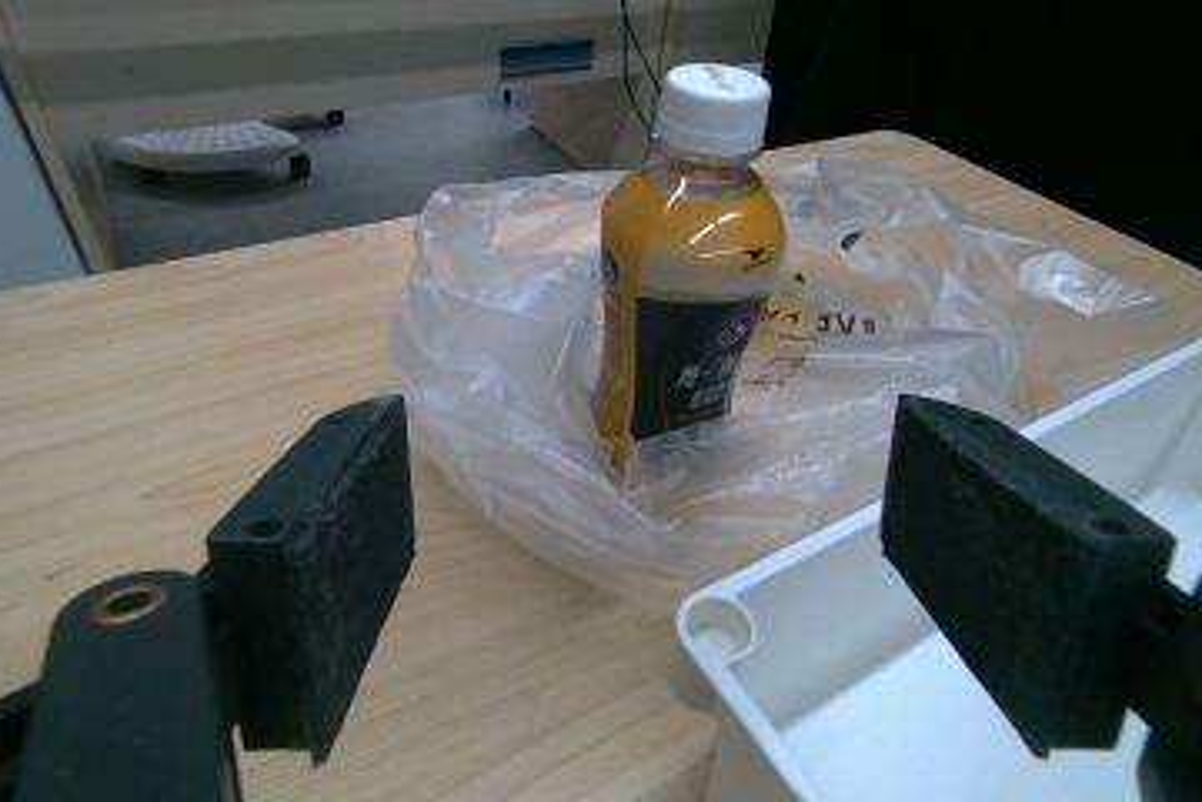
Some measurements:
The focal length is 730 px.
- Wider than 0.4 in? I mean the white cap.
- Yes.
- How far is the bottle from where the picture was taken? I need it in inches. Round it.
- 8 in.
